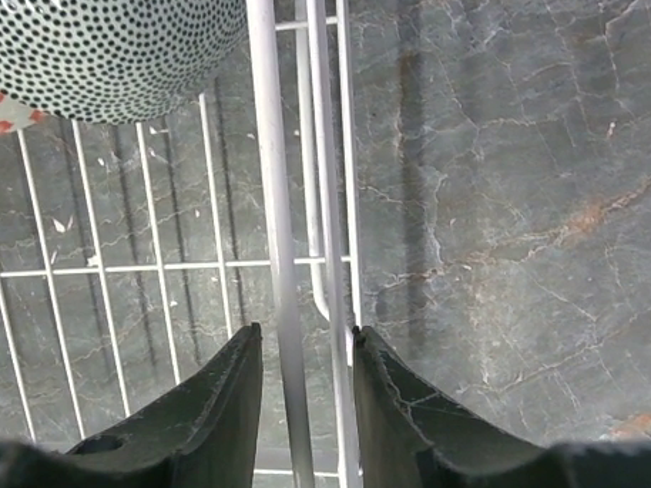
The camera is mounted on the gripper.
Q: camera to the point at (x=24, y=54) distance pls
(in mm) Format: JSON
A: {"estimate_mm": 133}
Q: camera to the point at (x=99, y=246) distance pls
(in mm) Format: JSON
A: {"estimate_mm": 277}
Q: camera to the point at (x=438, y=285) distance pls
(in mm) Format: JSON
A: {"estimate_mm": 254}
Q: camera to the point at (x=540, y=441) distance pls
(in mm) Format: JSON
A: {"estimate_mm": 261}
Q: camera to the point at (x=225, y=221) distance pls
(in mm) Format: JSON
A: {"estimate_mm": 264}
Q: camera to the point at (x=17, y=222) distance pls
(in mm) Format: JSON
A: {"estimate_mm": 282}
